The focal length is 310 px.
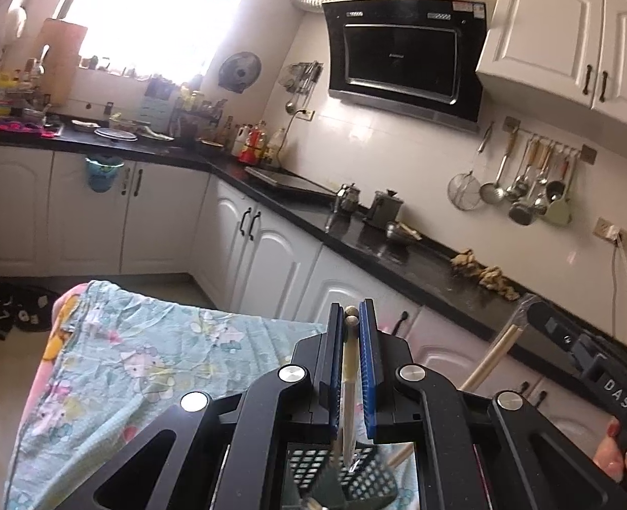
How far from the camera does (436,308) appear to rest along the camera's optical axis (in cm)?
76.6

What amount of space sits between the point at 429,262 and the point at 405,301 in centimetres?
30.1

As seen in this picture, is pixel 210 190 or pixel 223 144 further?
pixel 223 144

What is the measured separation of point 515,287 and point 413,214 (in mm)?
574

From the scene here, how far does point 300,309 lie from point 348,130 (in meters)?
1.049

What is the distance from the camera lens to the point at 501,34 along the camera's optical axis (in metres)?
0.781

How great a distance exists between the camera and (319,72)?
5.842 ft

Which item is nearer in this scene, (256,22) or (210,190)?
(210,190)

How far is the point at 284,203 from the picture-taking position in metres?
1.157

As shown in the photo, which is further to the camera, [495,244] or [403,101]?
[403,101]

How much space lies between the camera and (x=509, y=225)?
1.098m

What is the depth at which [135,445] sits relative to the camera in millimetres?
53

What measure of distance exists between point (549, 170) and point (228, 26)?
2035 mm

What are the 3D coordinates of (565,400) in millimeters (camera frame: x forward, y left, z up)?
(528, -613, -379)

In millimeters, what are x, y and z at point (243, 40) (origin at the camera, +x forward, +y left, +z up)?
(1725, 516, 1431)

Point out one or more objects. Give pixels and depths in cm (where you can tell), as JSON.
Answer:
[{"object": "black basket", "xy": [347, 480], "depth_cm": 34.5}, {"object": "wooden-handled utensil", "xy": [348, 389]}, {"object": "cloth-covered table", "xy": [109, 374], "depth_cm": 40.0}]

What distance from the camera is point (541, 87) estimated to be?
2.363ft

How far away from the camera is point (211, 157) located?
1.626 meters
